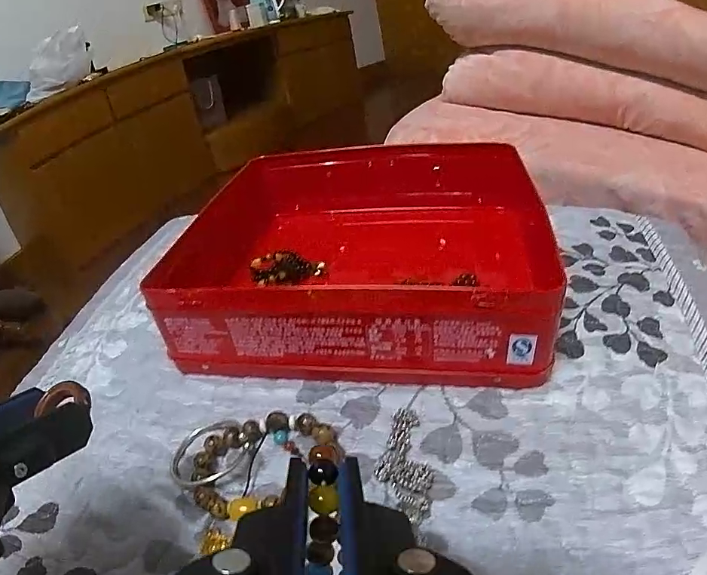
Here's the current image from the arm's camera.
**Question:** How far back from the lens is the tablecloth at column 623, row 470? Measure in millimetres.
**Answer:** 192 mm

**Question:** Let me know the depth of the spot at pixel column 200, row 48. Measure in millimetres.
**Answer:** 1664 mm

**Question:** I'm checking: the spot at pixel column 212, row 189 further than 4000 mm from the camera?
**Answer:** No

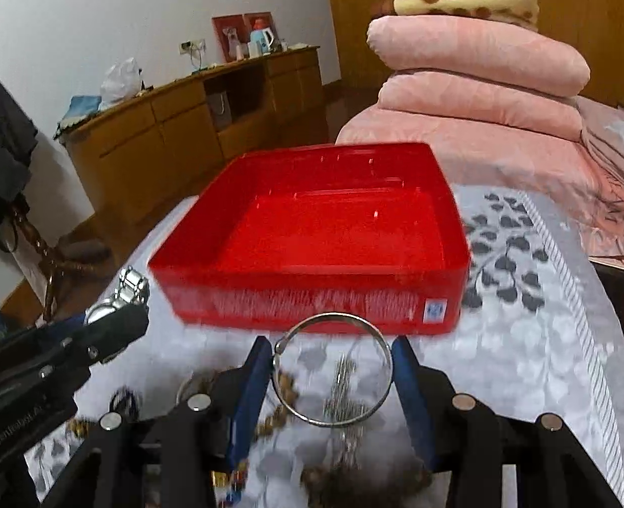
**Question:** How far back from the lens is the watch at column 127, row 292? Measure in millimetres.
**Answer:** 143 mm

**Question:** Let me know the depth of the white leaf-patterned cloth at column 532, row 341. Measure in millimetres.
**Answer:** 185 mm

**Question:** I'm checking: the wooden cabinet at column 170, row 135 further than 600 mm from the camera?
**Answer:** Yes

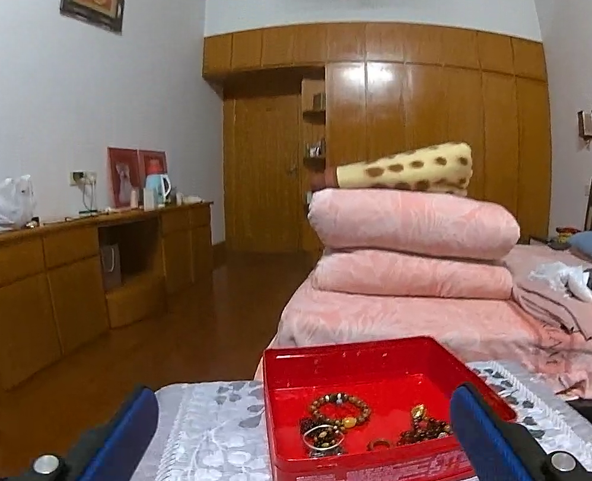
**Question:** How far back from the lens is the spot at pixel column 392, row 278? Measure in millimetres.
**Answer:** 1021 mm

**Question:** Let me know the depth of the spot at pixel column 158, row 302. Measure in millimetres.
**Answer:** 2094 mm

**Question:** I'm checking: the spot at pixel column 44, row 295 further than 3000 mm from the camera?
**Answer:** No

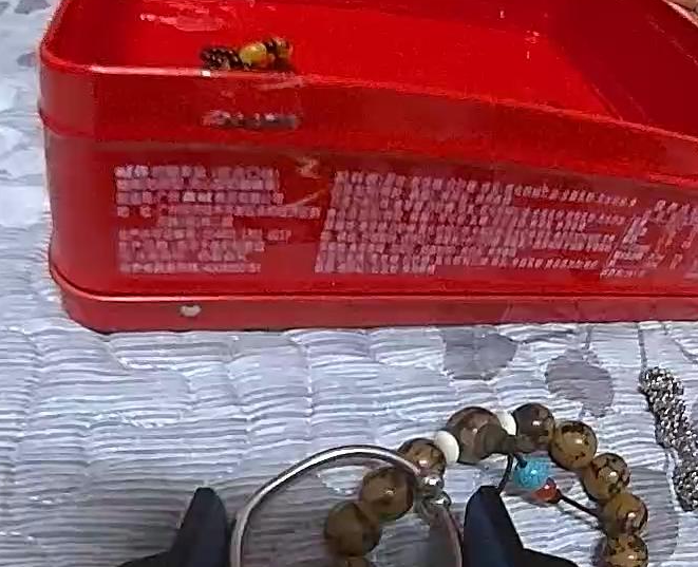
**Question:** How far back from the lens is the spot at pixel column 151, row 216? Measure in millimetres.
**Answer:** 125 mm

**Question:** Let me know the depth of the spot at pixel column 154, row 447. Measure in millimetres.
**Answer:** 129 mm

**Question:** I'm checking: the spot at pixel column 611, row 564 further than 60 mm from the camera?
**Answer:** Yes

